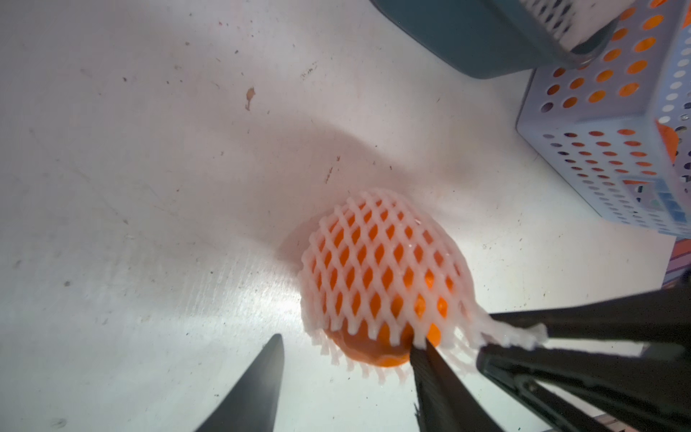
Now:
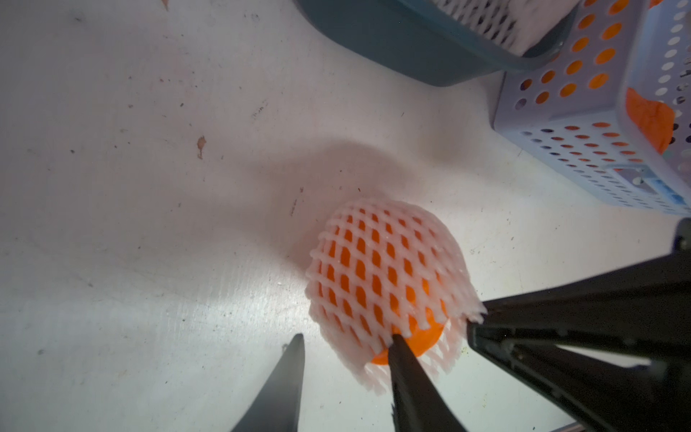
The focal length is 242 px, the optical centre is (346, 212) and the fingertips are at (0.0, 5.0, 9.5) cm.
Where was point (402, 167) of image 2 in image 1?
[432, 152]
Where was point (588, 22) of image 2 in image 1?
[621, 35]
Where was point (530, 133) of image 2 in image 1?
[552, 136]
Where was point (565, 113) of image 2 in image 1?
[593, 118]
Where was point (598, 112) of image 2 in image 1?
[628, 118]
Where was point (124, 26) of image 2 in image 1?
out of view
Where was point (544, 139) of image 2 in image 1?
[564, 144]
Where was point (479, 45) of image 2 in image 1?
[533, 29]
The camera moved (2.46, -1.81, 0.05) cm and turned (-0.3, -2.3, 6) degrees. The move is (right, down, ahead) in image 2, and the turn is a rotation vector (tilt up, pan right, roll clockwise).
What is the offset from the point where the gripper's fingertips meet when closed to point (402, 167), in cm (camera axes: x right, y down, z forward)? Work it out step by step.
In image 1: (432, 152)
Lens distortion: small
Without the rotation = (432, 152) rotated by (0.3, 2.3, -6) degrees = (436, 140)
Shift in x = 436 - 402 = 34 px
Pixels from centre = 436 - 346 = 90 px
Depth = (focal length * move right - pixels from centre * move ahead) / shift = (242 * 2.46 - 90 * 0.05) / 34 = (595.32 - 4.5) / 34 = 590.82 / 34 = 17.4 cm
Right of the camera ~ 4.1 cm
Down from the camera ~ -3.1 cm
Offset = (right, down, depth) - fingertips = (4.1, -3.1, 17.4) - (0.0, 5.0, 9.5) = (4.1, -8.1, 7.9) cm
Would the fingertips close on that exact spot? no
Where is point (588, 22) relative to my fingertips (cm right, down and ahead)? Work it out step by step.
In image 1: (621, 35)
Lens distortion: small
Without the rotation = (621, 35) rotated by (0.3, 2.3, -6) degrees = (624, -5)
Shift in x = 624 - 588 = 36 px
Pixels from centre = 624 - 346 = 278 px
Depth = (focal length * move right - pixels from centre * move ahead) / shift = (242 * 2.46 - 278 * 0.05) / 36 = (595.32 - 13.9) / 36 = 581.42 / 36 = 16.2 cm
Right of the camera ~ 16.4 cm
Down from the camera ~ -12.0 cm
Offset = (right, down, depth) - fingertips = (16.4, -12.0, 16.2) - (0.0, 5.0, 9.5) = (16.4, -17.0, 6.7) cm
Would the fingertips close on that exact spot? no
